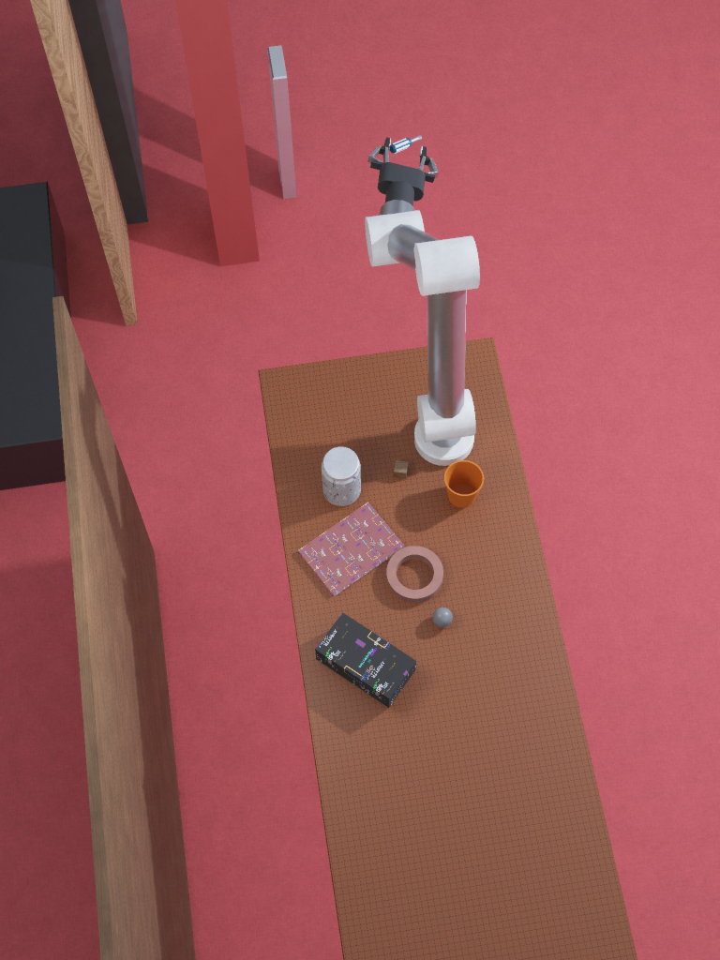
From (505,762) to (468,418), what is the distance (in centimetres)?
68.3

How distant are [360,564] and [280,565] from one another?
102.4 centimetres

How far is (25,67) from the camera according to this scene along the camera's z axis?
461.6 cm

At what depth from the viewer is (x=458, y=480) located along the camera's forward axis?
114.86 inches

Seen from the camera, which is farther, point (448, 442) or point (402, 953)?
point (448, 442)

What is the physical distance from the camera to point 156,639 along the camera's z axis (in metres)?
3.557

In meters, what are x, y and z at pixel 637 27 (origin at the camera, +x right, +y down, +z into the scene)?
(0.919, -1.500, 4.670)

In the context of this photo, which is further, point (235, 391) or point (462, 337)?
point (235, 391)

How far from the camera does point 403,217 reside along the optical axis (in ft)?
8.829

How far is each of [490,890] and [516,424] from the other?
1.726 metres

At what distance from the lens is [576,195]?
4.374m

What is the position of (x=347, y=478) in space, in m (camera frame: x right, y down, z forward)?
(-0.025, -0.003, 2.801)

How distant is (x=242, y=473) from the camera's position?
3.964 m

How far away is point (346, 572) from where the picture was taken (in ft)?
9.305

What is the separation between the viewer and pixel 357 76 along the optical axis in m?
4.588

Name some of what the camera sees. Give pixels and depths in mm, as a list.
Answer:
- box [366, 660]: 2704 mm
- cup [463, 482]: 2924 mm

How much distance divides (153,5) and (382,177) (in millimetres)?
2293

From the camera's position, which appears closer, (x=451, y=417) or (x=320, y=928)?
(x=451, y=417)
